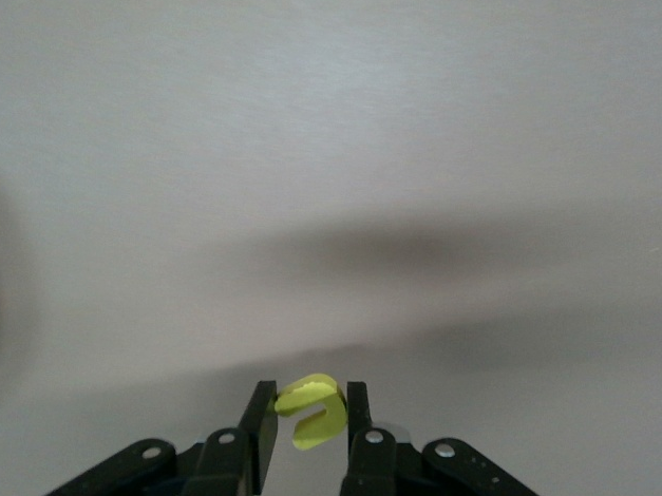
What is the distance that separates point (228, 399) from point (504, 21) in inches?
8.87

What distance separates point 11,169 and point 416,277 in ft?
0.68

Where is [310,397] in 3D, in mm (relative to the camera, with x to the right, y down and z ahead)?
(-8, 56, 154)

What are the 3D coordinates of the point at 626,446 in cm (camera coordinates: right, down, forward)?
(15.3, 10.3, 20.8)

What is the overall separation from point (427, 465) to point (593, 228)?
5.63 inches

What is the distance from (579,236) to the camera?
18.9 cm

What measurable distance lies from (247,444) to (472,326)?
12.8cm

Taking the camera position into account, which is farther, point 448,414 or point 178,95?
point 448,414

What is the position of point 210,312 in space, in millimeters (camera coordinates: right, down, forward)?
(-62, 33, 210)

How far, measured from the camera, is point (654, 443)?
0.21 metres

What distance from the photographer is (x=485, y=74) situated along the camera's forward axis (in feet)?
0.58

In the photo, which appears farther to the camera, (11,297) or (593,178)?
(11,297)

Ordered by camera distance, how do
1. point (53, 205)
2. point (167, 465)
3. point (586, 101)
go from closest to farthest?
1. point (167, 465)
2. point (586, 101)
3. point (53, 205)

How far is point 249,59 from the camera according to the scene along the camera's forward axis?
185mm

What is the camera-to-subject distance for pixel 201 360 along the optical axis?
21.6 cm

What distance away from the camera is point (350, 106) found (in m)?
0.18

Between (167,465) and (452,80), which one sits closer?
(167,465)

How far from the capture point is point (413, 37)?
17.8cm

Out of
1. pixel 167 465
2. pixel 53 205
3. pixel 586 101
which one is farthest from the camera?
pixel 53 205

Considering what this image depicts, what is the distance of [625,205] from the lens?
0.605ft

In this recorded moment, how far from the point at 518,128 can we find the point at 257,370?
0.571 ft

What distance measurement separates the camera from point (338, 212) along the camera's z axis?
7.69 inches

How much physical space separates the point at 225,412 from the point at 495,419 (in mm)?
144
